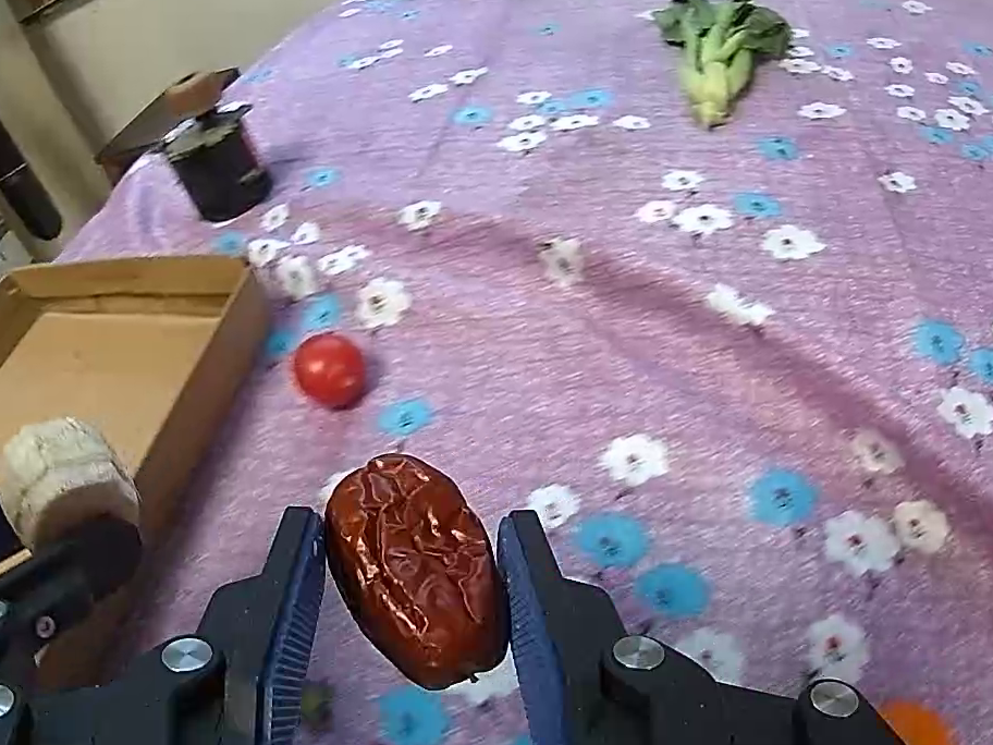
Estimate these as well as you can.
Input: Destination is the shallow cardboard tray at 144,349. Moving the orange fruit at 918,722 there: closer to the camera or farther from the camera?
Output: farther
Input: Along the horizontal axis of the image, is the orange fruit at 918,722 left or right of the shallow cardboard tray at 144,349?
Output: right
Input: Answer down or up: on screen, which way is the green leafy vegetable from the cherry tomato at 325,364?
Output: up
Input: For reaching the shallow cardboard tray at 144,349, does the orange fruit at 918,722 go up or down in the picture?
Output: up
Input: With the cherry tomato at 325,364 as reference, answer right or left: where is the green leafy vegetable in the image?
Output: right
Input: Is the cherry tomato at 325,364 positioned nearer to the camera than the orange fruit at 918,722, or farther away from it? Answer with closer or farther.
Output: farther
Input: i need to know: does the green leafy vegetable go farther from the camera or closer to the camera when it's moved to the orange fruit at 918,722?
Output: closer
